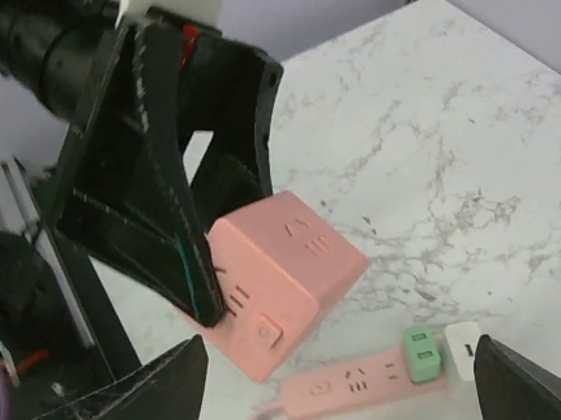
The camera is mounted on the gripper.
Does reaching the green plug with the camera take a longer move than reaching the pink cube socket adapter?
Yes.

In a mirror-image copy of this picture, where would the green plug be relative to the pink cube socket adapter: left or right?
Left.

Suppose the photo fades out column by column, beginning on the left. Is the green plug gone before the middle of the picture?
No.

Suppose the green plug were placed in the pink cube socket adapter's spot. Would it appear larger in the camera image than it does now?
Yes.

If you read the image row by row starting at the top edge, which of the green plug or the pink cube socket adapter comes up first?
The pink cube socket adapter.

